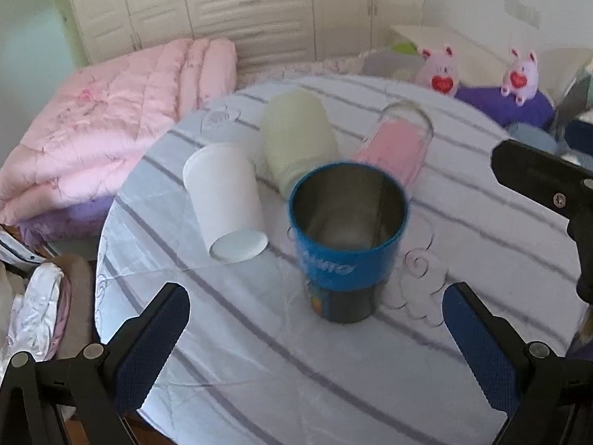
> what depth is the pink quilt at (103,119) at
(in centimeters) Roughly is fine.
Roughly 78 centimeters.
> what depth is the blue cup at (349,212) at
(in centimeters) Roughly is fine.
Roughly 21 centimeters.
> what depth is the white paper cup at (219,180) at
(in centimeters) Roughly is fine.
Roughly 26 centimeters.
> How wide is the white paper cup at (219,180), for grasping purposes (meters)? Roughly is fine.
I'd say 0.06 meters.
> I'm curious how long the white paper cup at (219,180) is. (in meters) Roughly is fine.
About 0.11 meters.
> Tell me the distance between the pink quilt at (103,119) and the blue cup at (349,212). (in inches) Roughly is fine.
Roughly 36 inches in a straight line.
